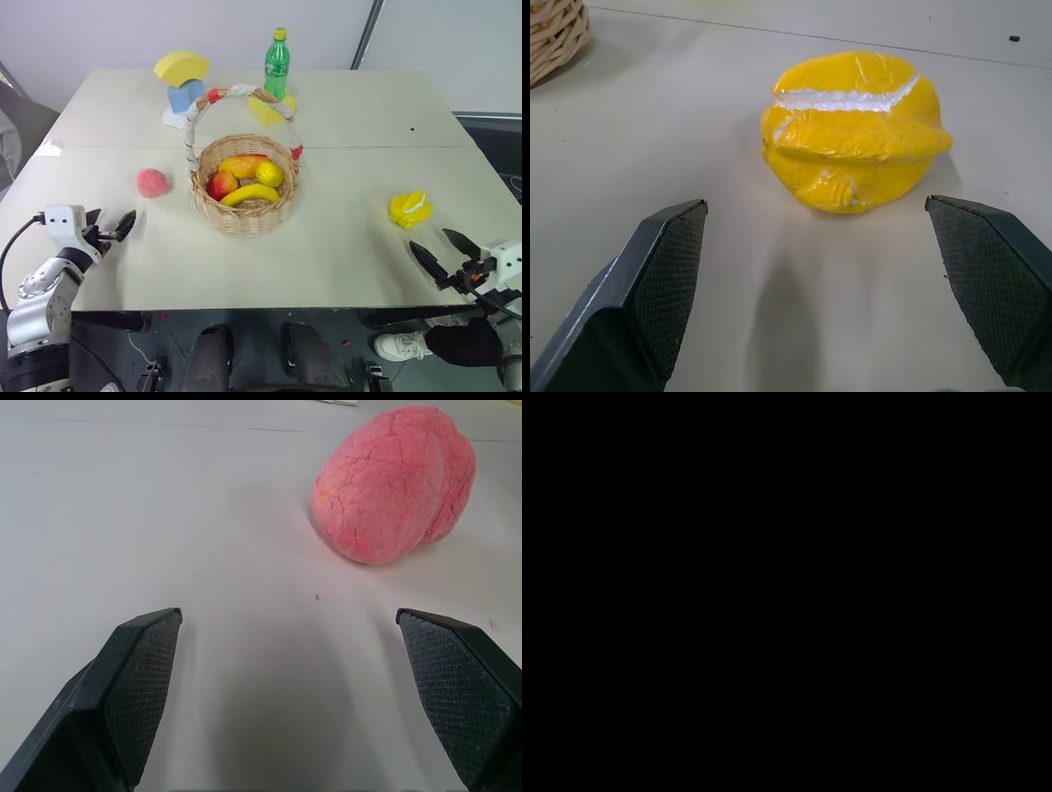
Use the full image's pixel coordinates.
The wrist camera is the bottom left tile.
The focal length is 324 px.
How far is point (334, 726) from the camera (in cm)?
10.1
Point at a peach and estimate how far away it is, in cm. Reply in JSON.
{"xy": [396, 483], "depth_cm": 12.6}
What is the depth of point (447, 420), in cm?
12.7
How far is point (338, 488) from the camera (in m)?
0.14
